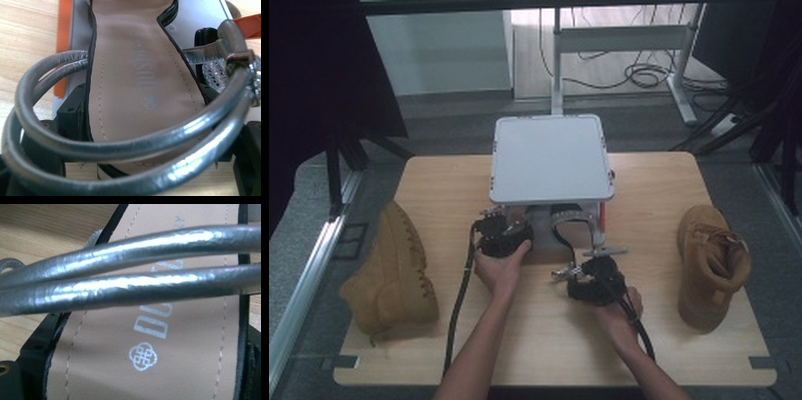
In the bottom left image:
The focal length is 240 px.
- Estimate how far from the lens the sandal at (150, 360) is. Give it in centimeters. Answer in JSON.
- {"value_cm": 5.9}
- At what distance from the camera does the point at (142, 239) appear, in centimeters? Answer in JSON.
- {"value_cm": 4.4}
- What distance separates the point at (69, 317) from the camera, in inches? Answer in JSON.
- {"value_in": 2.6}
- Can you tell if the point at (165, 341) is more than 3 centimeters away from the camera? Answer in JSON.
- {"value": true}
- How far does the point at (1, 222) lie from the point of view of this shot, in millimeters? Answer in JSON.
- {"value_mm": 155}
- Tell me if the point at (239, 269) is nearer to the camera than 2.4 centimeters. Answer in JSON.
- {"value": false}
